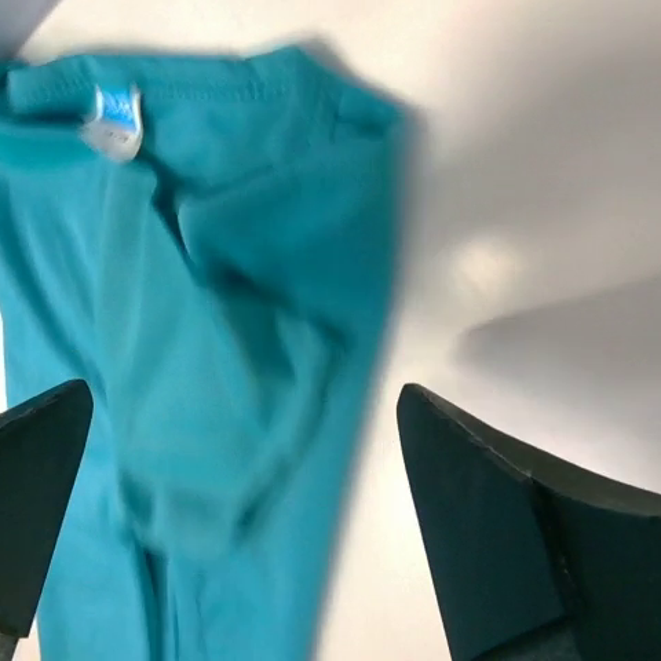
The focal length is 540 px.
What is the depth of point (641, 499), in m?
0.07
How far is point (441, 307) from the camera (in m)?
0.16
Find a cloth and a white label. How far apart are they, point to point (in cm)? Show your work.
Cloth: at (196, 276), depth ≈ 18.9 cm
White label: at (116, 121), depth ≈ 20.5 cm
Gap in the image plane ≈ 6.9 cm
Depth gap = 20.5 − 18.9 = 1.6 cm
Total distance = √(gap in the image plane² + depth gap²) = √(6.9² + 1.6²) = 7.1 cm
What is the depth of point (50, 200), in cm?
24.0
